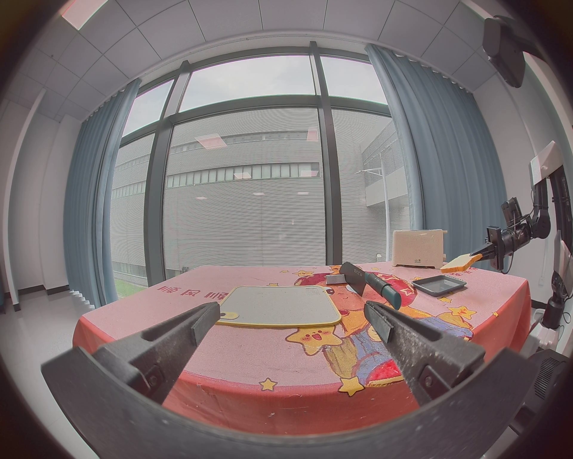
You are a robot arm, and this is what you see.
**The spot at pixel (226, 145) from the spot at pixel (318, 194), distance (cm)? Leave out the unit.**
85.1

**Guess how far the spot at pixel (318, 194) is from the lens. Report lengths in cm. Leave out the unit.**
110.9

**Which object lies further away from the lens, the spot at pixel (158, 308) or the spot at pixel (307, 254)?**
spot at pixel (307, 254)

**What's the camera's distance to the spot at pixel (226, 145) (cm)? Leave out the unit.**
114.5

**Find the distance between the spot at pixel (307, 254) and the spot at pixel (203, 108). Report lengths in cm. Leave out the unit.**
158.4

**Kindly provide the distance between the spot at pixel (245, 261) and the spot at pixel (158, 308). Report lengths in cm. Leave out the unit.**
86.7

**Is the spot at pixel (351, 111) less than 200 cm away from where the picture was taken?**
Yes

